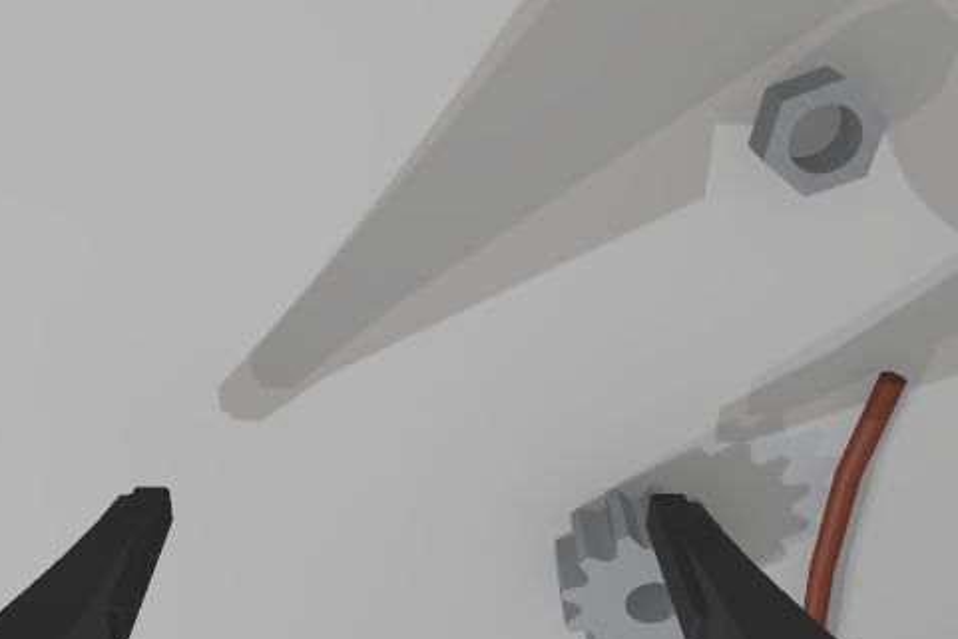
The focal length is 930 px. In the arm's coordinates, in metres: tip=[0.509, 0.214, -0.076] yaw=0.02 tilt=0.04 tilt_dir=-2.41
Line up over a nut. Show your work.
Nut: at (839, 152)
Spot straight below the gripper: (411, 458)
Offset right in the picture ≈ 0.065 m
Offset up in the picture ≈ 0.064 m
Picture right, in the arm's axes = (cos(yaw), sin(yaw)) = (cos(0.02), sin(0.02)) = (1.000, 0.020)
Picture up, in the arm's axes = (-sin(yaw), cos(yaw)) = (-0.020, 1.000)
Move = offset right × picture right + offset up × picture up = 0.065 × (1.000, 0.020) + 0.064 × (-0.020, 1.000) = (0.064, 0.065) m
Target = tip + move = (0.509, 0.214) + (0.064, 0.065) = (0.573, 0.279) m
Distance to move = √(0.064² + 0.065²) = 0.091 m
Lined up before moving (within 0.02 m)? 0.091 ≥ 0.02, so no
